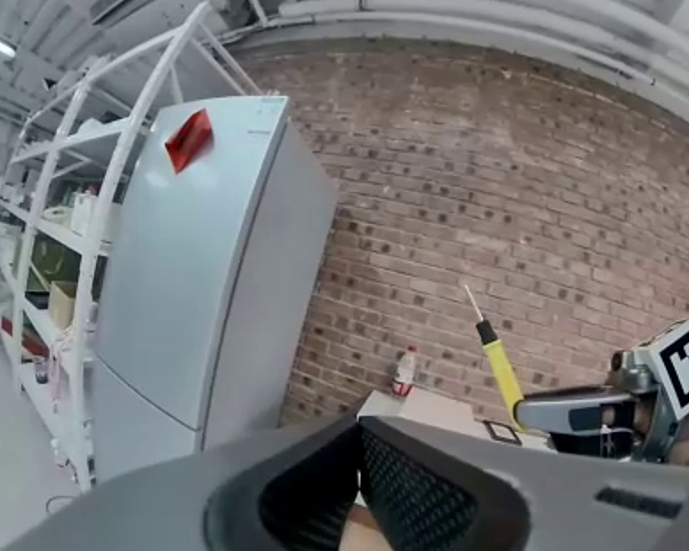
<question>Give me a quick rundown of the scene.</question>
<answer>A tall pale fridge stands against a brick wall, with white metal shelving full of assorted items to its left. On the right, a gripper holds a yellow and black tool with a thin metal shaft, near a bottle with a red cap. Dark gripper parts fill the bottom edge, and white pipes run along the ceiling.</answer>
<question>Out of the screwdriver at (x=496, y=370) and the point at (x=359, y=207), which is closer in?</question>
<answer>The screwdriver at (x=496, y=370) is nearer the lens.</answer>
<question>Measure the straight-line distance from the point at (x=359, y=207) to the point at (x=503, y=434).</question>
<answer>About 1.076 m.</answer>
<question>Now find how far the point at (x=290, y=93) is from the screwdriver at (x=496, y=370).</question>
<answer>Approximately 1.641 m.</answer>
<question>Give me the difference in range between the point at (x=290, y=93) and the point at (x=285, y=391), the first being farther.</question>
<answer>Something like 0.280 m.</answer>
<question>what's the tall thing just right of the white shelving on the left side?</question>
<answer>a fridge</answer>
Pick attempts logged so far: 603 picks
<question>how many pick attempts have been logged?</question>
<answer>603 picks</answer>
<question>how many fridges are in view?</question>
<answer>one</answer>
